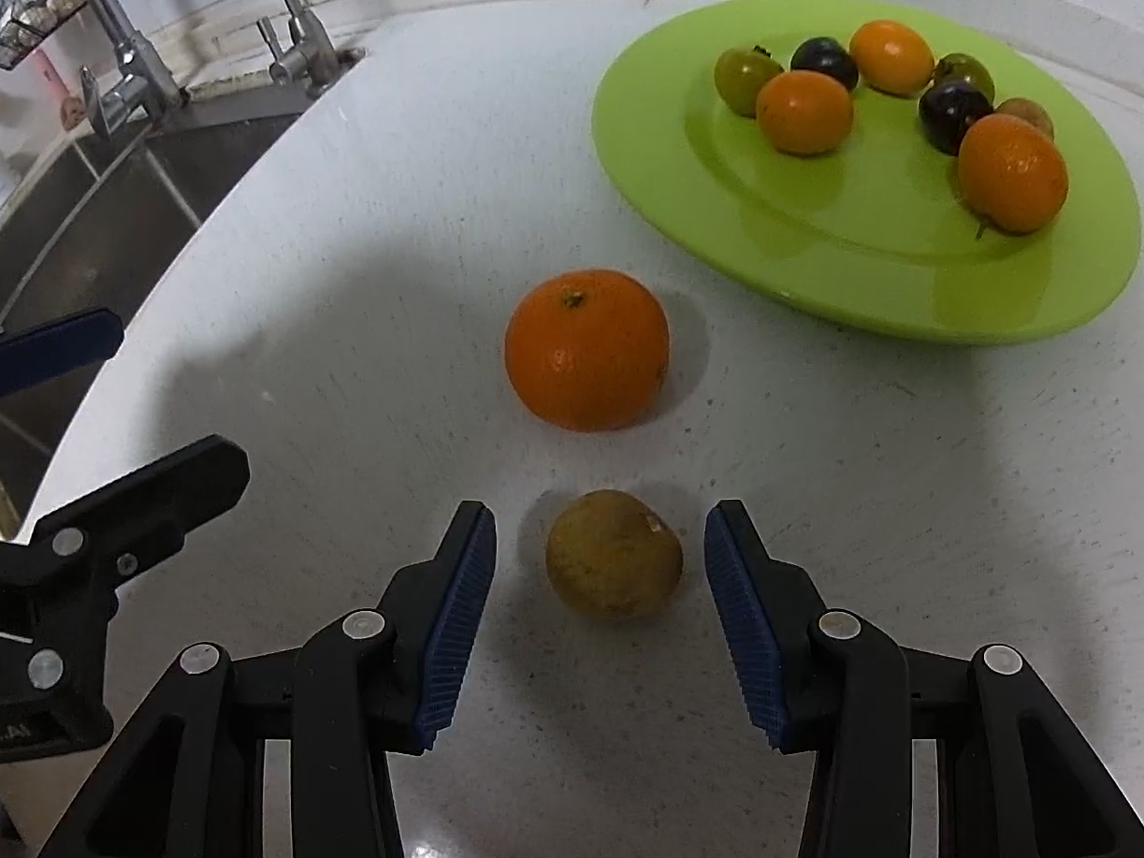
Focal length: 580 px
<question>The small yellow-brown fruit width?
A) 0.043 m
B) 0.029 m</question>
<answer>B</answer>
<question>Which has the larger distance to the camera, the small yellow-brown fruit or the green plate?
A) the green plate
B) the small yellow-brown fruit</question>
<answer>A</answer>
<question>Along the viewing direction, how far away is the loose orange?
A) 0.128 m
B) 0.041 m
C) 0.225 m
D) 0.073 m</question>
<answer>A</answer>
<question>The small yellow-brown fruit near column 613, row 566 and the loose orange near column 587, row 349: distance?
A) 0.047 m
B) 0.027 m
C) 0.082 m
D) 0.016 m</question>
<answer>A</answer>
